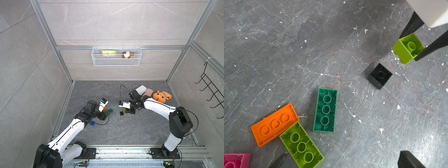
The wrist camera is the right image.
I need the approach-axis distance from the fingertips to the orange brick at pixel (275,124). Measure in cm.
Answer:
The orange brick at pixel (275,124) is 10.5 cm ahead.
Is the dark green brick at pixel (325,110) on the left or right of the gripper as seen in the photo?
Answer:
Left, I think.
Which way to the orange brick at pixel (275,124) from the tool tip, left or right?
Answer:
I'd say left.
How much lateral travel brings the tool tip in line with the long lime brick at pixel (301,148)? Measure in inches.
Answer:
I'd say 2.5 in left.
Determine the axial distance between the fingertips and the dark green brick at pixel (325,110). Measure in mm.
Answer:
The dark green brick at pixel (325,110) is 121 mm ahead.
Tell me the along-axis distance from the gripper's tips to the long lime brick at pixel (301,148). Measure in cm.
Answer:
I'd say 8.0 cm.
